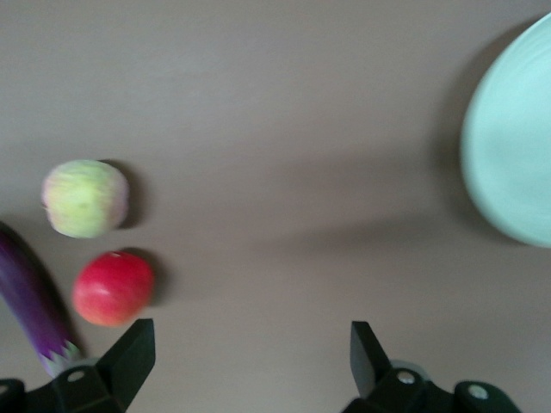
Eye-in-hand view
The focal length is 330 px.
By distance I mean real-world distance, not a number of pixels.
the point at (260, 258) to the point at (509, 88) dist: 300 millimeters
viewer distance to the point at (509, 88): 311 millimeters
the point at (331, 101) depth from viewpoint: 331 millimeters
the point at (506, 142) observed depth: 321 millimeters
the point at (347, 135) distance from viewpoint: 338 millimeters
